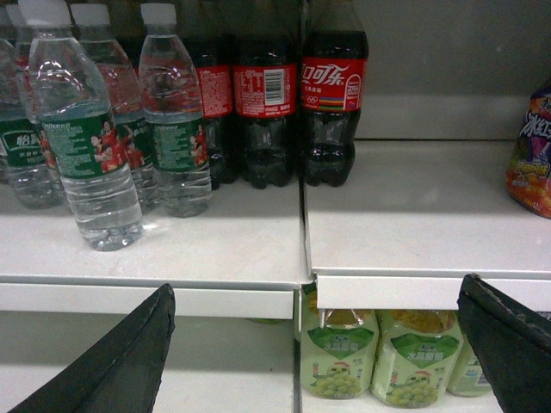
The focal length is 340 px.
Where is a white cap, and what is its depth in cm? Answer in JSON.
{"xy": [156, 13], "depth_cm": 31.9}
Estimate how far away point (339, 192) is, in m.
0.453
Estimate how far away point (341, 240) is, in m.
0.357
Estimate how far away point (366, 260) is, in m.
0.328
